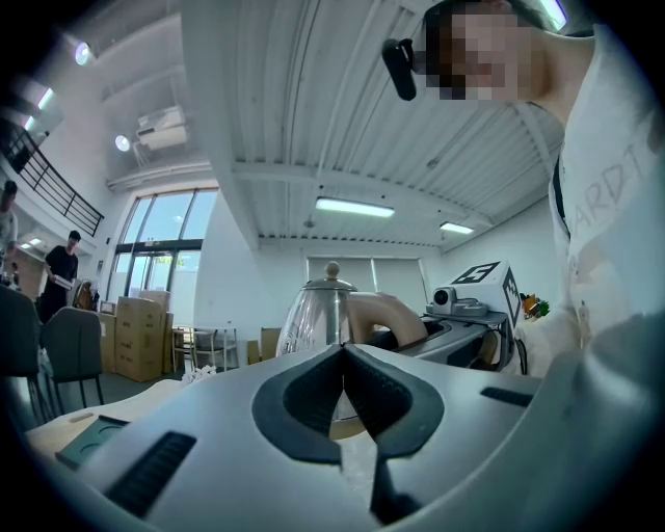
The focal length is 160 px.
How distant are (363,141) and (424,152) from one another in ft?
2.805

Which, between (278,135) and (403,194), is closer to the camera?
(278,135)

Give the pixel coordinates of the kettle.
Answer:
[318, 318]

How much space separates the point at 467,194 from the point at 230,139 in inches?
153.47

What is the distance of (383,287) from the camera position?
4159 mm

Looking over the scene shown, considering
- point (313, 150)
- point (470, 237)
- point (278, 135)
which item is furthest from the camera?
point (470, 237)

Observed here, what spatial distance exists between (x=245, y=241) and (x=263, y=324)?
1701 mm

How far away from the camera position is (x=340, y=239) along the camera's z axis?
3953 millimetres

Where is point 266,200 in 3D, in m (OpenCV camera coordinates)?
(-1.123, -1.072, 2.309)

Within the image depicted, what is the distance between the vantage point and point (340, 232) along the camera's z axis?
3605mm

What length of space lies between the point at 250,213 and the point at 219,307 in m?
1.910

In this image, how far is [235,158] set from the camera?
4.861ft

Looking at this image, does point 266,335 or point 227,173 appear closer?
point 227,173

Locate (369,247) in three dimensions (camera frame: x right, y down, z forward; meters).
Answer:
(0.913, -0.497, 4.196)

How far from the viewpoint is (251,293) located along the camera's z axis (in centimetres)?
294.5

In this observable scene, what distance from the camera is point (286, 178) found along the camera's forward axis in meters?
1.745

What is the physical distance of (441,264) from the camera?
16.332ft

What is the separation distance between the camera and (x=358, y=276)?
4.028m
